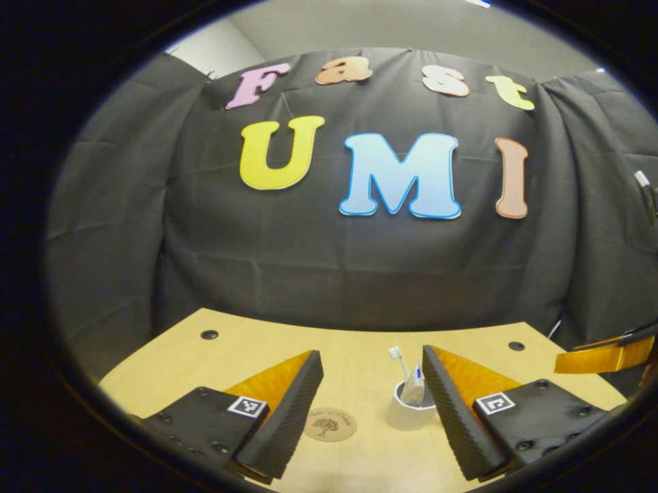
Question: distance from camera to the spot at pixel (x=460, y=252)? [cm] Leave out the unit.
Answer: 64

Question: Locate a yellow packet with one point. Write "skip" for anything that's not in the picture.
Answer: skip

